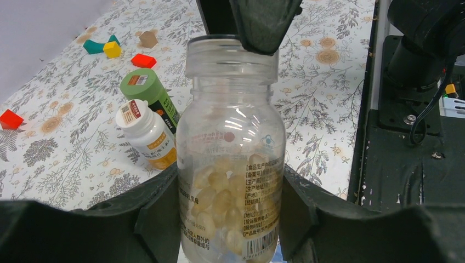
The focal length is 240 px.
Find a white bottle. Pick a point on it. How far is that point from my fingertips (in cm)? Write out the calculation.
Where the fingertips would meet: at (230, 163), depth: about 14.9 cm
White bottle: at (149, 136), depth: about 27.8 cm
Ahead = object depth - fingertip depth = 27.8 - 14.9 = 12.9 cm
Right of the fingertips: about -9.7 cm
Down from the fingertips: about -1.6 cm
Distance = sqrt(ahead^2 + right^2 + down^2) = sqrt(12.9^2 + (-9.7)^2 + (-1.6)^2) = 16.2 cm
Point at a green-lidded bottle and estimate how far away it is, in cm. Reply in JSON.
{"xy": [141, 86], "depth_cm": 29.6}
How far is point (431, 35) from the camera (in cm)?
25.2
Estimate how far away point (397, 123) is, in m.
0.31
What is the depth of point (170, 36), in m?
0.55
